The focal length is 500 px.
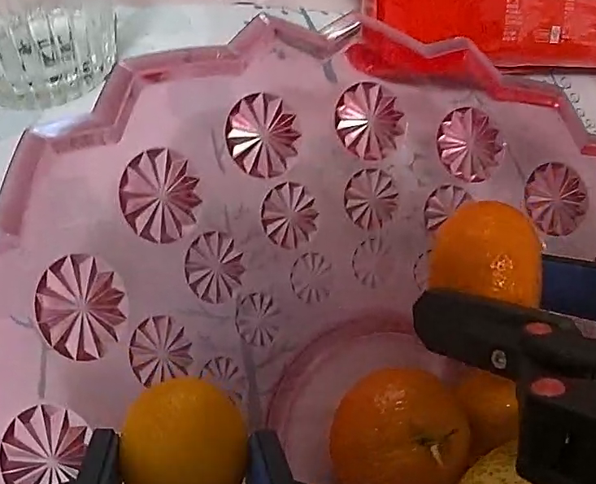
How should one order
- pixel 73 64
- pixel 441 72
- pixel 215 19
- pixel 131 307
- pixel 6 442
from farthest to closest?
1. pixel 215 19
2. pixel 73 64
3. pixel 441 72
4. pixel 131 307
5. pixel 6 442

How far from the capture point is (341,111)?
182mm

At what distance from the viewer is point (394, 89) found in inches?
7.28

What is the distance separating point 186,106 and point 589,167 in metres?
0.161

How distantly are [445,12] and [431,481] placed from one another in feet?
0.723

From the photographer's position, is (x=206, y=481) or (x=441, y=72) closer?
(x=206, y=481)

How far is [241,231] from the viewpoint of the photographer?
0.169 metres

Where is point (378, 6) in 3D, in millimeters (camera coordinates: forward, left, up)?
(244, -48, 124)

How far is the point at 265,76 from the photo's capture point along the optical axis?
167 millimetres

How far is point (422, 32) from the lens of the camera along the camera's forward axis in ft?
0.809

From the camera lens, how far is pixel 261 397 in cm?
16.5

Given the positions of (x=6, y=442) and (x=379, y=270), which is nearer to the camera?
(x=6, y=442)

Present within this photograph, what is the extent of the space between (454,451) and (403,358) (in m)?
0.057

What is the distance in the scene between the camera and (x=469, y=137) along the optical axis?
7.56 inches

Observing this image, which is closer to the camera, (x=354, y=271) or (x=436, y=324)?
(x=436, y=324)

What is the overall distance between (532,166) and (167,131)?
14.3 cm

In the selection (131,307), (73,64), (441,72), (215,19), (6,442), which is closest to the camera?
(6,442)

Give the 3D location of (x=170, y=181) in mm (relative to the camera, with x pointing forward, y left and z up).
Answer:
(151, 39, 19)

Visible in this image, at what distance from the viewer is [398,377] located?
5.69 inches

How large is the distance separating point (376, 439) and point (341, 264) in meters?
0.073

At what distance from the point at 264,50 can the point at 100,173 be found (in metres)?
0.072

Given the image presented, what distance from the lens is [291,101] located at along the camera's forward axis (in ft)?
0.569

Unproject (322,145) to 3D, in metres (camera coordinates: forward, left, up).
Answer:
(0.182, -0.010, 0.035)
